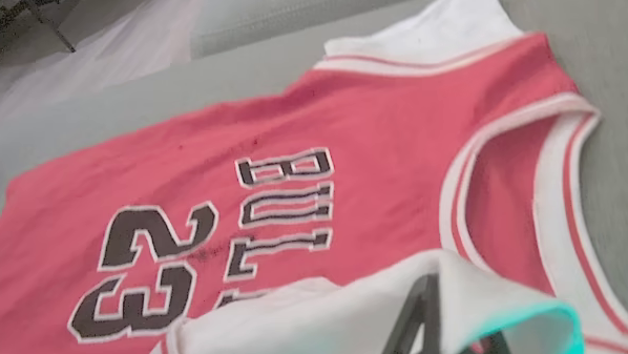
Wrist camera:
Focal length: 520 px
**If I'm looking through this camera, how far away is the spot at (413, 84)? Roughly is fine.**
0.33 metres

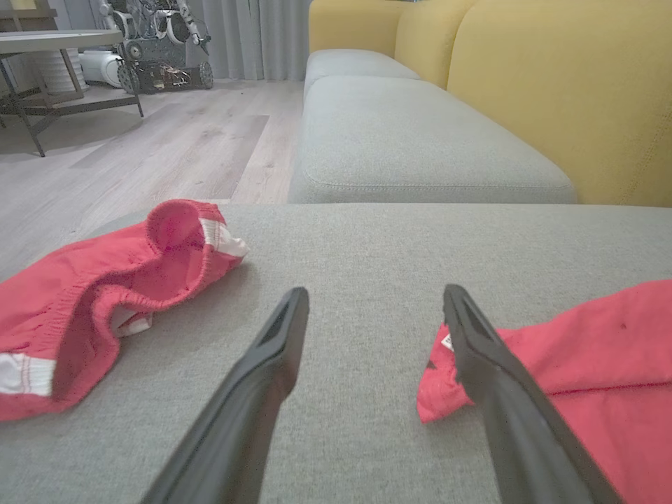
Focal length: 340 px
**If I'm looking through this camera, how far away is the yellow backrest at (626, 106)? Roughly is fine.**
0.56 metres

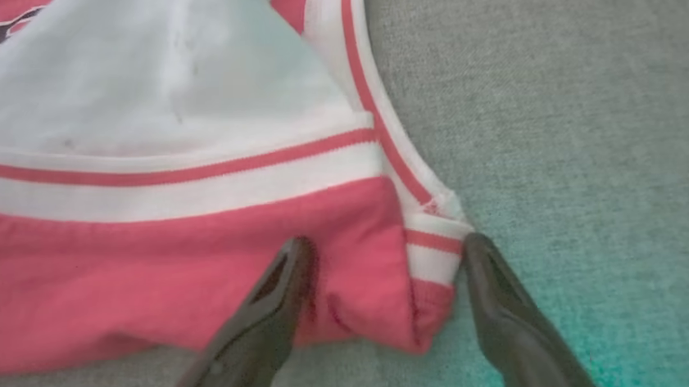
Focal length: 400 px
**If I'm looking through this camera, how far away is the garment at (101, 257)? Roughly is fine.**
0.12 metres

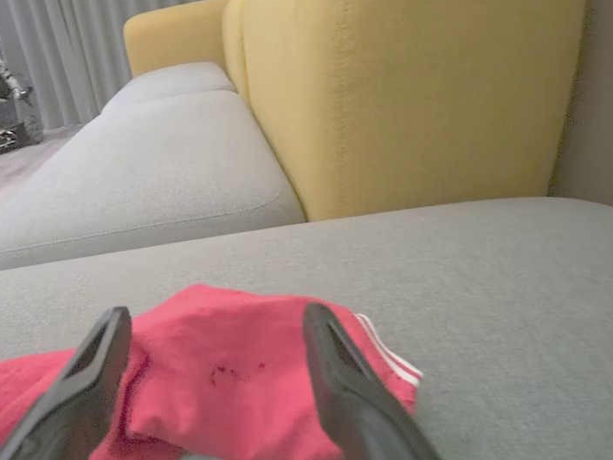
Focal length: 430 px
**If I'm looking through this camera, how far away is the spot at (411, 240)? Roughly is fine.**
0.42 metres

